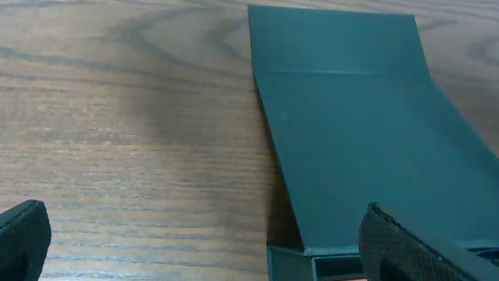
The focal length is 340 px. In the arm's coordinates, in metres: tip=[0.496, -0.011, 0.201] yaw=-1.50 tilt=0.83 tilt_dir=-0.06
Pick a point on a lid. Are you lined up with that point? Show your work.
Lid: pixel (377, 143)
Spot straight below the gripper: (164, 226)
Offset right in the image ≈ 0.178 m
Offset up in the image ≈ 0.069 m
Image right, in the arm's axes = (cos(yaw), sin(yaw)) = (cos(-1.50), sin(-1.50)) = (0.071, -0.997)
Image up, in the arm's axes = (-sin(yaw), cos(yaw)) = (0.997, 0.071)
Move = offset right × image right + offset up × image up = 0.178 × (0.071, -0.997) + 0.069 × (0.997, 0.071) = (0.081, -0.173) m
Target = tip + move = (0.496, -0.011) + (0.081, -0.173) = (0.577, -0.184) m
Length of the move = √(0.081² + (-0.173)²) = 0.191 m
Lined up (within 0.02 m)? 0.191 ≥ 0.02, so no
